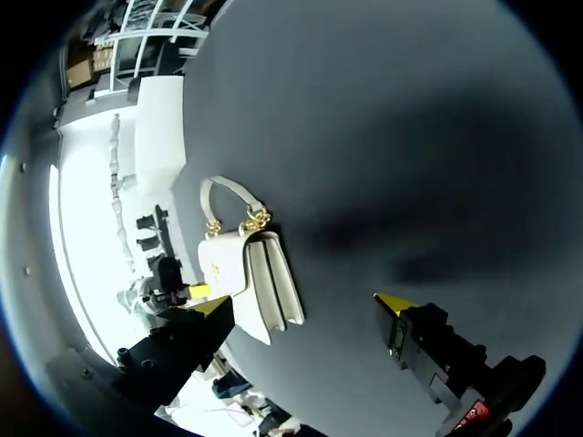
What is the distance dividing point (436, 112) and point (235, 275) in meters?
0.23

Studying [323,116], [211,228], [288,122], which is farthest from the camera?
[211,228]

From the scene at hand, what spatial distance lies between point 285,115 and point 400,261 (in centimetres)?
17.0

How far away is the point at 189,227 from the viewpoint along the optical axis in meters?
0.51

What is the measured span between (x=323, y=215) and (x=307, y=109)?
9.9cm

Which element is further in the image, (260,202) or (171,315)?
(260,202)

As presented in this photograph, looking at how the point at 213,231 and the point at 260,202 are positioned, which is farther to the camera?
the point at 213,231

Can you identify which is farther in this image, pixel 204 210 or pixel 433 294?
pixel 204 210

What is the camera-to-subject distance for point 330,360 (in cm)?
21.9

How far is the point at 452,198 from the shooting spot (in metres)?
0.10

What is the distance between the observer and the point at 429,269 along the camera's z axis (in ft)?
0.38

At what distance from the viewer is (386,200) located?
12.9 centimetres

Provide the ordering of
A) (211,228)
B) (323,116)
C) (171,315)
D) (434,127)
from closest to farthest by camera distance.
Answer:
(171,315), (434,127), (323,116), (211,228)

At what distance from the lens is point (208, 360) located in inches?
2.76

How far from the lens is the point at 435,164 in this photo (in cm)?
9.8

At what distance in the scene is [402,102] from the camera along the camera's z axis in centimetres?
9.9

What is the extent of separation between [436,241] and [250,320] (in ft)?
0.69

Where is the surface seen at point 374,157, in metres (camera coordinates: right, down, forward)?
(0.053, -0.049, 0.126)

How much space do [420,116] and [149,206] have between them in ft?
7.70

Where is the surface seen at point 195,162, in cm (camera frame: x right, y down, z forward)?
(-23.7, -14.1, 36.7)

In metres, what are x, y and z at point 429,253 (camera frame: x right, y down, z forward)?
(0.091, 0.020, 0.114)

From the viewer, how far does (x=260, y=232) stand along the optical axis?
0.20 m

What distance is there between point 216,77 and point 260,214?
28.0 cm
